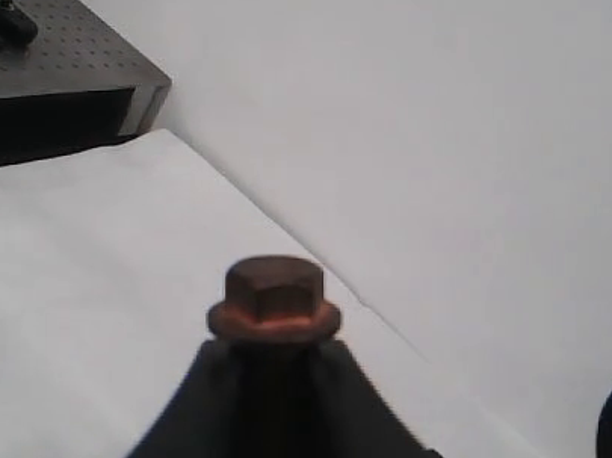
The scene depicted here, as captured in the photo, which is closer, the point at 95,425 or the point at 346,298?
the point at 95,425

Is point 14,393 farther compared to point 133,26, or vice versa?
point 133,26

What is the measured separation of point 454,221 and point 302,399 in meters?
0.62

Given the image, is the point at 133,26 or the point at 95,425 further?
the point at 133,26

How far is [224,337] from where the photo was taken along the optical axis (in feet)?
0.35

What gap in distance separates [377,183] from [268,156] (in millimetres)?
125

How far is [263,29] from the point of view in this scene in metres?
0.75

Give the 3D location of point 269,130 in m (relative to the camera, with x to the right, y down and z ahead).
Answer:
(-0.038, -0.103, 0.777)

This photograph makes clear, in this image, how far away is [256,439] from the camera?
110 mm

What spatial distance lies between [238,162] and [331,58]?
0.16 metres

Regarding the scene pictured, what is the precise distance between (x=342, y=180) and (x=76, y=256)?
27.9cm

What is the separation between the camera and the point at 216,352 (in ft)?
0.36

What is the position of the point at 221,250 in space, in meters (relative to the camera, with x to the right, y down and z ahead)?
(-0.082, 0.021, 0.723)

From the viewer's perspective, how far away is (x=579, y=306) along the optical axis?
68.0 cm

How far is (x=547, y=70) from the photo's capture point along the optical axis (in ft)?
2.08

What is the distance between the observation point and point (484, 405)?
2.457 ft

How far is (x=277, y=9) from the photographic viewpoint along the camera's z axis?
28.97 inches

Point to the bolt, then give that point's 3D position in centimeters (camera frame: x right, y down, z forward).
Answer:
[275,304], at (-0.4, 1.1, 10.6)
